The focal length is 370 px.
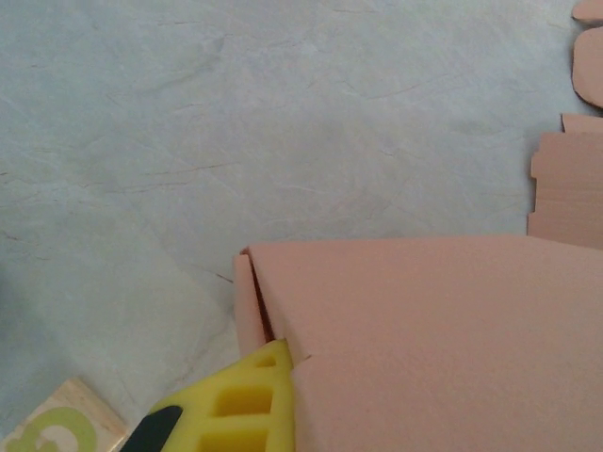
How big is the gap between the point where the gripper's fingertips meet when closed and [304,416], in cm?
3.4

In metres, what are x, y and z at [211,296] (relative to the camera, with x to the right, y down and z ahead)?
(-0.039, 0.032, 0.171)

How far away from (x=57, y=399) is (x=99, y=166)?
10.1cm

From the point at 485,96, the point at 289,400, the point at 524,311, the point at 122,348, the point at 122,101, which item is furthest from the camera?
the point at 485,96

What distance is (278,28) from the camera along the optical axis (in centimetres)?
22.9

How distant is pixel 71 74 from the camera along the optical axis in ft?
0.60

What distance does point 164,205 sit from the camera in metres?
0.18

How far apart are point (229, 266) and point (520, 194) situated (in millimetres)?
199

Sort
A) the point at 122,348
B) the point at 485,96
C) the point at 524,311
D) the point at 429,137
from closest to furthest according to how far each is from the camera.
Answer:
the point at 524,311
the point at 122,348
the point at 429,137
the point at 485,96

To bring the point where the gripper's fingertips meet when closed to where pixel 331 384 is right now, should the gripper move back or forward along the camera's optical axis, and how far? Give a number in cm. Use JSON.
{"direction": "back", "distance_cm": 2.4}

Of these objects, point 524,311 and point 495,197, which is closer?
point 524,311

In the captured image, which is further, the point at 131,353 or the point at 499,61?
the point at 499,61

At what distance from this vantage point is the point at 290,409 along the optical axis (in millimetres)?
63

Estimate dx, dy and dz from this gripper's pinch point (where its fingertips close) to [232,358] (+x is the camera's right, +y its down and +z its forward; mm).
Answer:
(-30, 24, 74)

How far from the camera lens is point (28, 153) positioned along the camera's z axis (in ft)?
0.55

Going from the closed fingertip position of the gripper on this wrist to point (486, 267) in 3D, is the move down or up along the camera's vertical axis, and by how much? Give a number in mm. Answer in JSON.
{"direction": "up", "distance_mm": 20}

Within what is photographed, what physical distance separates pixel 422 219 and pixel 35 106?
210 millimetres

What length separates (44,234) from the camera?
6.26 inches

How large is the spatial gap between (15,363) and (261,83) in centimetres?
17.8

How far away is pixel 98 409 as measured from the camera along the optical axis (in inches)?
5.36

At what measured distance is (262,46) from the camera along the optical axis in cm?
22.1

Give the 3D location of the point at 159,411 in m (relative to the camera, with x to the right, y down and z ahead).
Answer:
(-0.023, 0.031, 0.062)

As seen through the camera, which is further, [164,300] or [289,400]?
[164,300]

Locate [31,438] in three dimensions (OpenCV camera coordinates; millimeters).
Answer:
(-92, 73, 127)

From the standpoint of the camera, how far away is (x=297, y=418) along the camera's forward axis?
0.200 feet

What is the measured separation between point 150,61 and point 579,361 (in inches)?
8.55

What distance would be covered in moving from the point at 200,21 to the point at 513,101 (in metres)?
0.23
